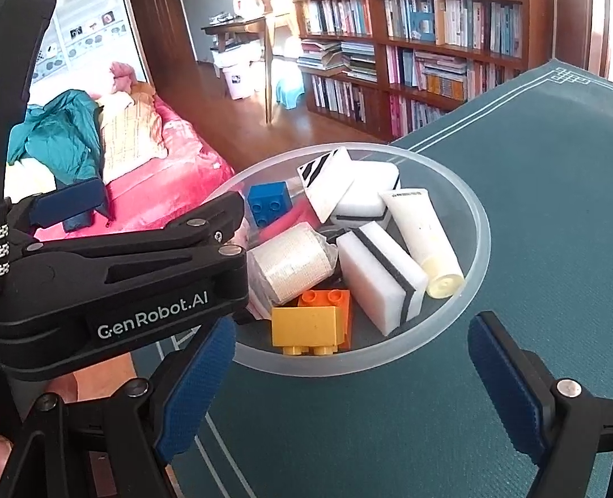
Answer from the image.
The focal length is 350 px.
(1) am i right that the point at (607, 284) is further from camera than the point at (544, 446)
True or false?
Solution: True.
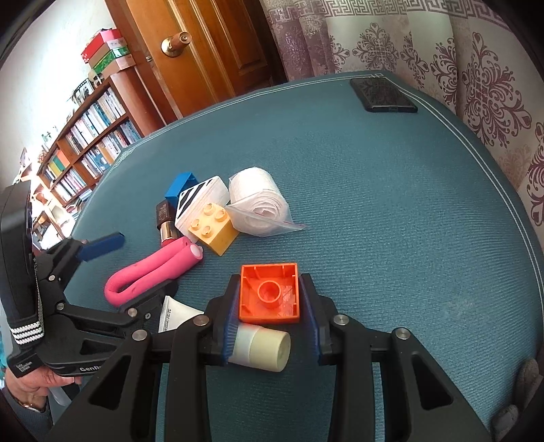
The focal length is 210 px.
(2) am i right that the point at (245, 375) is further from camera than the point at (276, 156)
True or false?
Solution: False.
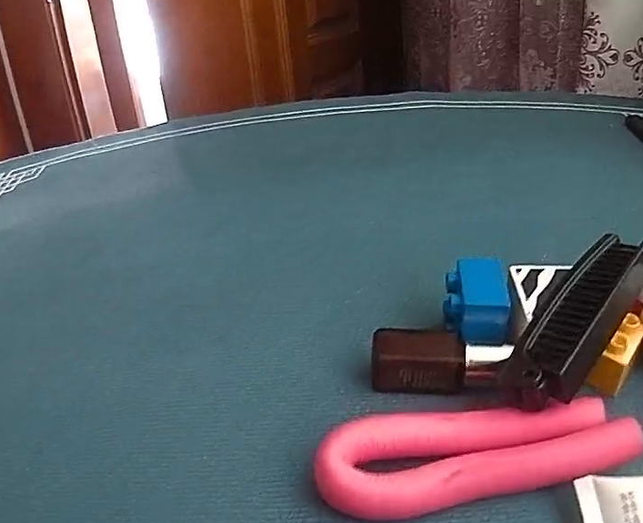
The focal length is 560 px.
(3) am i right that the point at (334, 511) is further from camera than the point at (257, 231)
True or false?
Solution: False.
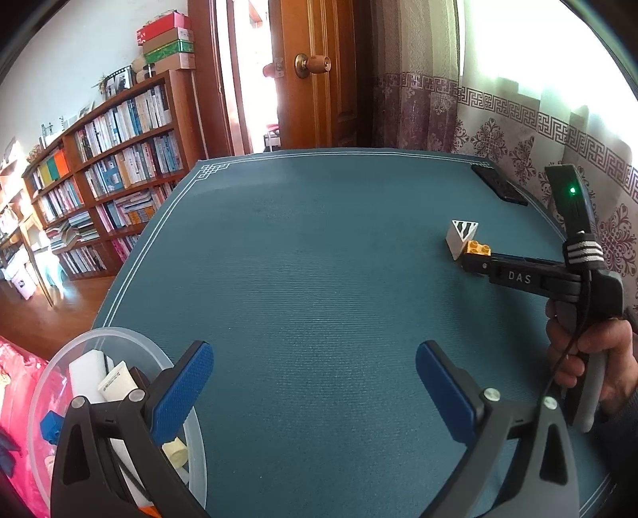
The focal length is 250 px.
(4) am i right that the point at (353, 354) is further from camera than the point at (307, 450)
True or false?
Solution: True.
